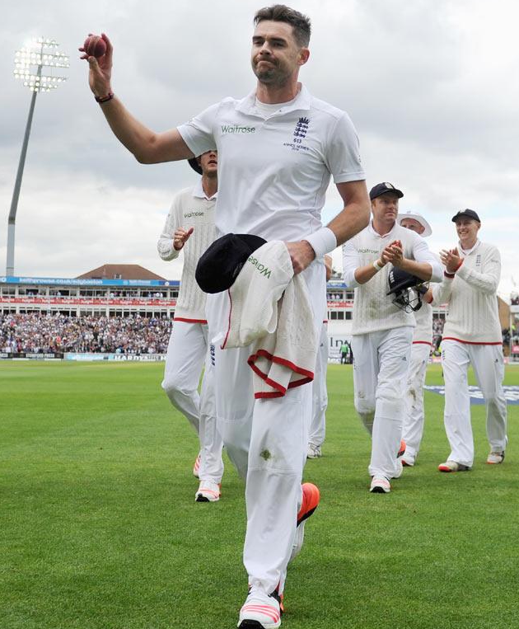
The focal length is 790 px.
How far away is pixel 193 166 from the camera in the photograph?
7.29 metres

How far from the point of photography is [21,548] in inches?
184

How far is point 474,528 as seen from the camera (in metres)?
5.49

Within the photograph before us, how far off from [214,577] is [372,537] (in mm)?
1406

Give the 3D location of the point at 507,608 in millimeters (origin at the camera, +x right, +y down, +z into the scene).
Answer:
(1156, 1369, 3695)

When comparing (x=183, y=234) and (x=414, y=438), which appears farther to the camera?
(x=414, y=438)

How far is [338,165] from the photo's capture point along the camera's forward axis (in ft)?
13.5

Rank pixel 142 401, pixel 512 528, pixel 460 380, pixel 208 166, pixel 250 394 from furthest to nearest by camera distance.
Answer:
pixel 142 401 → pixel 460 380 → pixel 208 166 → pixel 512 528 → pixel 250 394

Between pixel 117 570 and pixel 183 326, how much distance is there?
10.6ft

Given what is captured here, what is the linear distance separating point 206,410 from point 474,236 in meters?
4.10

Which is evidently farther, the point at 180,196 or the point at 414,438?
the point at 414,438

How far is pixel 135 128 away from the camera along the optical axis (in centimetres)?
424

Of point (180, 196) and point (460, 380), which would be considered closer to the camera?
point (180, 196)

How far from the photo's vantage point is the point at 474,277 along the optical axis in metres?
8.71

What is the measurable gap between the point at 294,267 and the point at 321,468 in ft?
16.7

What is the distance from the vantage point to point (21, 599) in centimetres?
372

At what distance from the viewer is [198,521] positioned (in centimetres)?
557

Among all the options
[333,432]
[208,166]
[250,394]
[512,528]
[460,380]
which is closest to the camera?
[250,394]

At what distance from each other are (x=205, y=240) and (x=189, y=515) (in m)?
2.61

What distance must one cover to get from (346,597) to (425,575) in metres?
0.62

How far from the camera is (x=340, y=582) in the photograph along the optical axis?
4.14 meters

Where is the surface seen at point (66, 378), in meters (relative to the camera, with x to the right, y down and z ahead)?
(-7.43, 2.47, 30.50)

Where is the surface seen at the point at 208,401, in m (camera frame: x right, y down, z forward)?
(-0.45, 0.76, 7.00)
